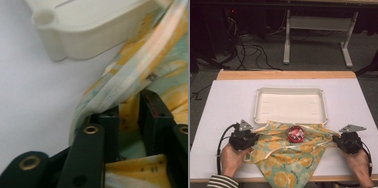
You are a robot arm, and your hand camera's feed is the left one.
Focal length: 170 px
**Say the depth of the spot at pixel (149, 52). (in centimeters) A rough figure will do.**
Maybe 7 cm.

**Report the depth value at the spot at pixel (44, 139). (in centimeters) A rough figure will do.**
About 12 cm from the camera.

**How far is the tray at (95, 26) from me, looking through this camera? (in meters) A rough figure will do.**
Close to 0.11 m.

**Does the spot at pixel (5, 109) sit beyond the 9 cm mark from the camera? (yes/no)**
Yes.

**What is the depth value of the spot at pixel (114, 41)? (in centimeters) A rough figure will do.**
I'd say 14 cm.

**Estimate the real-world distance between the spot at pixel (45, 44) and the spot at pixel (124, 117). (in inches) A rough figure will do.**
Roughly 3 in in a straight line.

